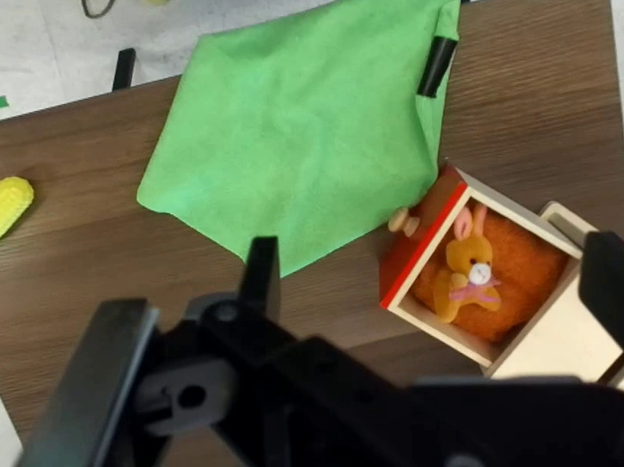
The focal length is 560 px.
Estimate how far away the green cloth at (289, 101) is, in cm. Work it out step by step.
Physical span: about 22.3 cm
Opposite edges: (188, 62), (437, 159)
Apparent span = sqrt((437 - 188)^2 + (159 - 62)^2) = 267 px
Distance = focal length * physical span / apparent span = 560 * 22.3 / 267 = 46.8 cm
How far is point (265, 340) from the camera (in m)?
0.103
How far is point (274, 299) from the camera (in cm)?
13.3
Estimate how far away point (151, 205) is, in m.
0.491
